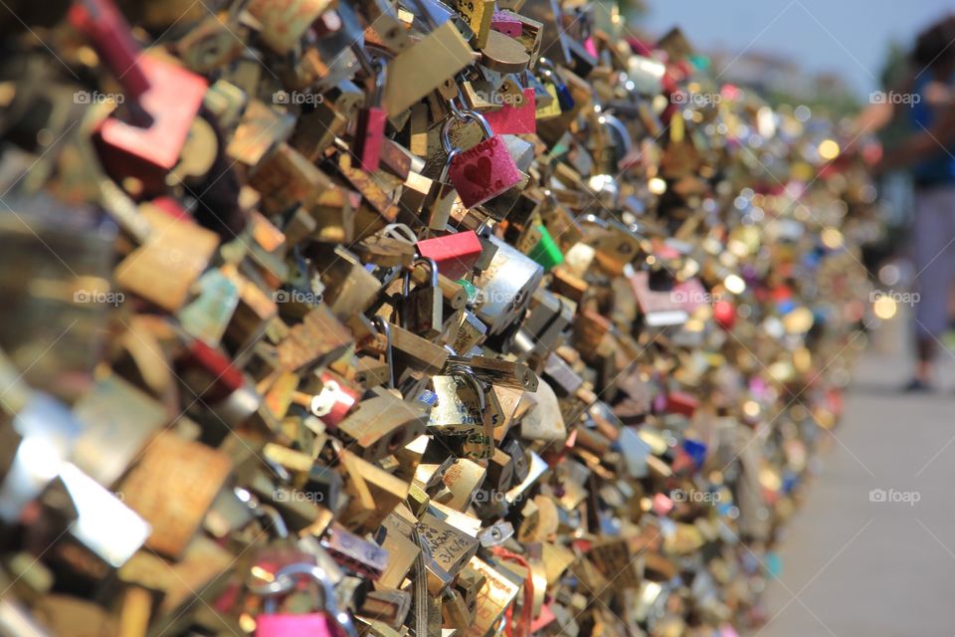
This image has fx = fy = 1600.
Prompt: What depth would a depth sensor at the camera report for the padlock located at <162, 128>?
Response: About 576 mm.

